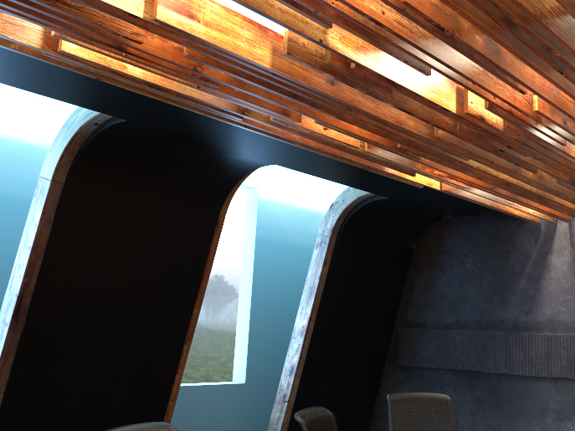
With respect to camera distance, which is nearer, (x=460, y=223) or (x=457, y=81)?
(x=457, y=81)

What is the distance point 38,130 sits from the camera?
6702 mm

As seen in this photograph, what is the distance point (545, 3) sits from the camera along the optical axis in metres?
2.84

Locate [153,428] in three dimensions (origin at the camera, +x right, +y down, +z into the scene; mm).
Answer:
(-625, 997, 3616)

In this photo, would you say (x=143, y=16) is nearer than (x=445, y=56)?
Yes

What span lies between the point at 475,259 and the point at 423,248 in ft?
2.40

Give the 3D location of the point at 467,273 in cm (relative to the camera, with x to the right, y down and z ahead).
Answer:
(211, 68, 858)

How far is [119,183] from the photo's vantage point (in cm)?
582

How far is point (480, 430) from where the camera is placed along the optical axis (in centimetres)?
822

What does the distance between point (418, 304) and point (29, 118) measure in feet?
16.1

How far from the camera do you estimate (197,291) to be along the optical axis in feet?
21.9

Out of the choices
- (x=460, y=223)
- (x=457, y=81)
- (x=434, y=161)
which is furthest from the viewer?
(x=460, y=223)

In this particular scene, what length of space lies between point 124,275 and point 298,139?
202 cm

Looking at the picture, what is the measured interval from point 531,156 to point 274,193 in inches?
177

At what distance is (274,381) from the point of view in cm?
887

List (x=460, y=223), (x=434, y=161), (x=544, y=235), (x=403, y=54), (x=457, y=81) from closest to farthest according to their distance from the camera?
1. (x=403, y=54)
2. (x=457, y=81)
3. (x=434, y=161)
4. (x=544, y=235)
5. (x=460, y=223)

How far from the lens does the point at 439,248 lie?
886 cm

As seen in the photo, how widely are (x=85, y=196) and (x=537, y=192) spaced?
378 cm

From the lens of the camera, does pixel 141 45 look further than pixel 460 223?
No

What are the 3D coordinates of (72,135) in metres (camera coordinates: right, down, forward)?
(-1.55, -0.58, 5.37)

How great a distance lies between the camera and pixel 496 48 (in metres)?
3.28

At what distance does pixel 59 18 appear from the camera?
3.10 metres

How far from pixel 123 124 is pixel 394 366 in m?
5.17
